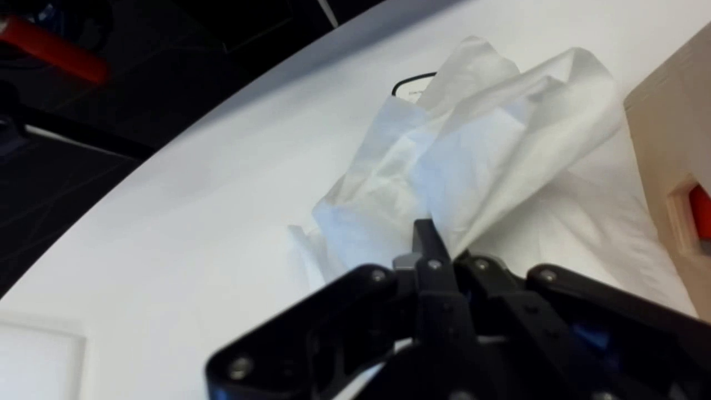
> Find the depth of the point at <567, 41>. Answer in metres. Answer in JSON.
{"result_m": 0.230}
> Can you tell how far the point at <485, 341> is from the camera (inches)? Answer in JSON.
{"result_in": 3.8}
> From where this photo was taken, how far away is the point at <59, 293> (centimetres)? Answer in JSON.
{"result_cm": 29.3}
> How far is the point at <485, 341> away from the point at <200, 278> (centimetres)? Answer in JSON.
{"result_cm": 21.8}
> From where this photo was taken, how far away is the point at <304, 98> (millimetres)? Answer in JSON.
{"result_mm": 265}
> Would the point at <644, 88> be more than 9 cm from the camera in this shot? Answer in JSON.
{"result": true}
